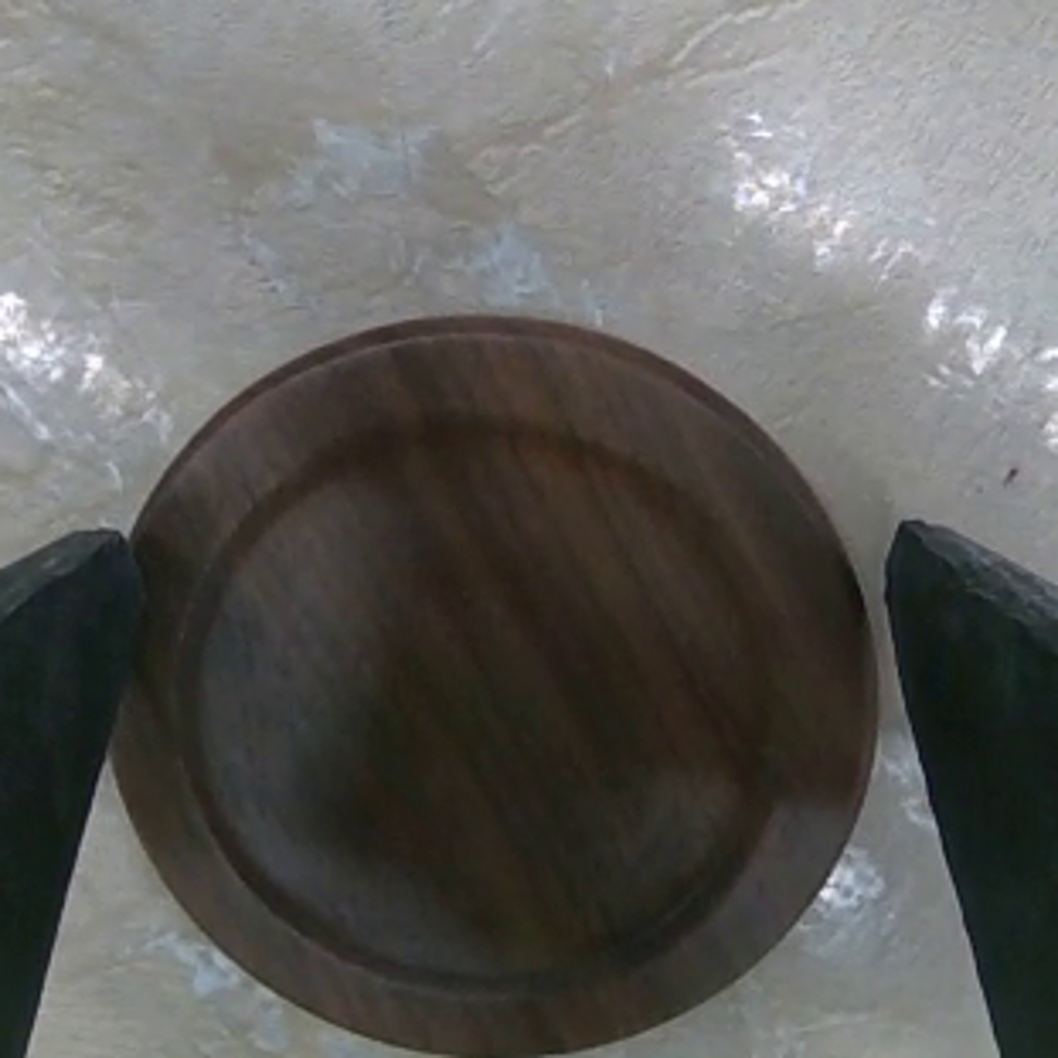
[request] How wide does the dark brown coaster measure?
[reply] 3.3 in
